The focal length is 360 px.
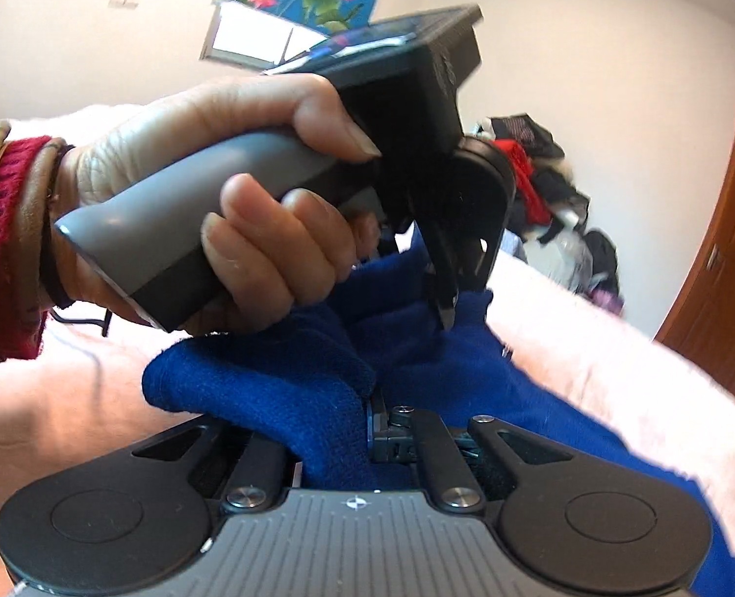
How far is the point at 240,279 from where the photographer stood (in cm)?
10.8

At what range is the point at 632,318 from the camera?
190.3 centimetres

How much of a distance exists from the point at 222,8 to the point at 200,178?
7.573ft

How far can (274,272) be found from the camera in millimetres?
117

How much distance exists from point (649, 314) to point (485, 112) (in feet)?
5.831

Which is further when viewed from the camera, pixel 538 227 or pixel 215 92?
pixel 538 227

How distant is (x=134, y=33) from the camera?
125.0 centimetres

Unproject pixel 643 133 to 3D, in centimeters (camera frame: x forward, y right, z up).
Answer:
(163.0, 173.1, 103.7)

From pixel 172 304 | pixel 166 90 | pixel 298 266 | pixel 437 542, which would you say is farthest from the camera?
pixel 166 90

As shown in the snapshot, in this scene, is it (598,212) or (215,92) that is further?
(598,212)

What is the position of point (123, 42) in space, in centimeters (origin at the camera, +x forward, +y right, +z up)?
(124.0, -127.1, 136.1)

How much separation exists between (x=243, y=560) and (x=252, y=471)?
0.024 m

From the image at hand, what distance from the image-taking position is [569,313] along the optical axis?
624mm

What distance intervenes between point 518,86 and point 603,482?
2731 millimetres

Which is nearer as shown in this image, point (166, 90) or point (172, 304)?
point (172, 304)

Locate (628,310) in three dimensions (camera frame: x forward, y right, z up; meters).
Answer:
(1.916, 1.678, -0.069)

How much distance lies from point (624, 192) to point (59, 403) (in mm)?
2551

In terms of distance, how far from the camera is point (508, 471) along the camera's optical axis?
6.4 centimetres

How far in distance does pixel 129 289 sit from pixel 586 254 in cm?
206.7

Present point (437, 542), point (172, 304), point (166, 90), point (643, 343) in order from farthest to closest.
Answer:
point (166, 90)
point (643, 343)
point (172, 304)
point (437, 542)

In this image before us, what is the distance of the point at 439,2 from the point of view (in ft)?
7.451

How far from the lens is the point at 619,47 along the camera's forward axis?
1.543 metres

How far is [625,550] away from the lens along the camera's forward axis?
0.118ft
